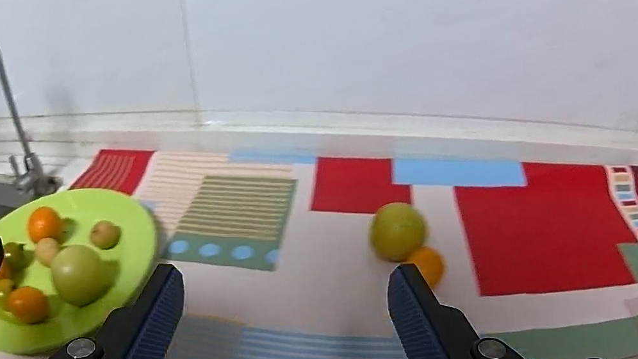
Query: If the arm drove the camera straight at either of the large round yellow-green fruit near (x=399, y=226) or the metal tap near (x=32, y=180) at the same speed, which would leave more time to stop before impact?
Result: the metal tap
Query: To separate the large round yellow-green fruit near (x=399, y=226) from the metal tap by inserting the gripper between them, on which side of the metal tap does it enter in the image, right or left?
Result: right
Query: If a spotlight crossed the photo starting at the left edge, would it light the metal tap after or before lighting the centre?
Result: before
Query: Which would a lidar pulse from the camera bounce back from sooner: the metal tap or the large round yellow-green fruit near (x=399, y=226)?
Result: the large round yellow-green fruit
